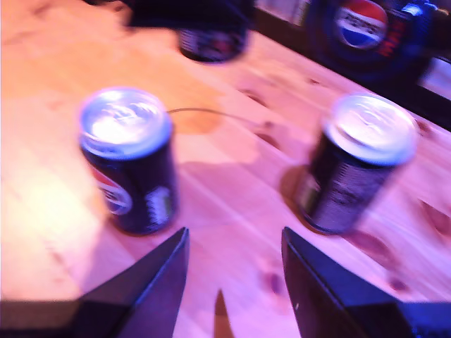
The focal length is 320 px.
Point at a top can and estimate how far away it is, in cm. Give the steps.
Position in the image: (125, 123)
Opposite edges: (80, 123), (171, 123)
Apparent size = 171 - 80 = 91 px
Real size ≈ 5.7 cm
Depth = focal length × real size / apparent size = 320 × 5.7 / 91 = 20.0 cm
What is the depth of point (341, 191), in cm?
23.8
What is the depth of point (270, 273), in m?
0.265
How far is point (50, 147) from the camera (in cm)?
33.9
